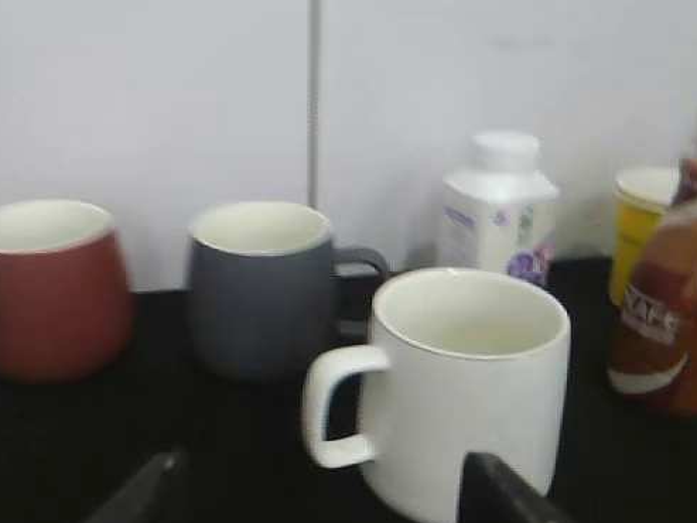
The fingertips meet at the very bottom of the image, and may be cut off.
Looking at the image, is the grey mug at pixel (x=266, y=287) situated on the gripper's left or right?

Left.

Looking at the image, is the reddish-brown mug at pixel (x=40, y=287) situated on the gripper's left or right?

Left.

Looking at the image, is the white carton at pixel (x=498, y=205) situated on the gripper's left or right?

Right.

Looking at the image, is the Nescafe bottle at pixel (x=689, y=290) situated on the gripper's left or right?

Right.

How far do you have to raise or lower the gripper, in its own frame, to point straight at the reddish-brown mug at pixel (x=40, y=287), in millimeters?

Down 42 mm.

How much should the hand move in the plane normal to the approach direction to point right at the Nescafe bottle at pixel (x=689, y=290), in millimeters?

Right 182 mm; down 35 mm.

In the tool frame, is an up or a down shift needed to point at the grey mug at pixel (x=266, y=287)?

Down.

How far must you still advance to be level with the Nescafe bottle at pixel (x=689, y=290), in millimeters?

226 mm.

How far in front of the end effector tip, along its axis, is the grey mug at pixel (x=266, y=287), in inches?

9.6 in.

